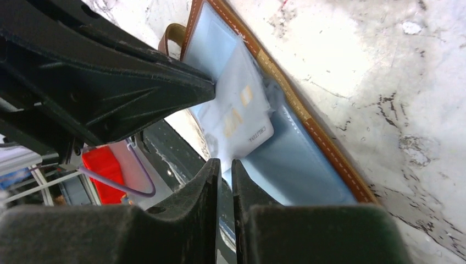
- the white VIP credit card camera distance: 14.7 cm
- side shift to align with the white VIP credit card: right 0.6 cm
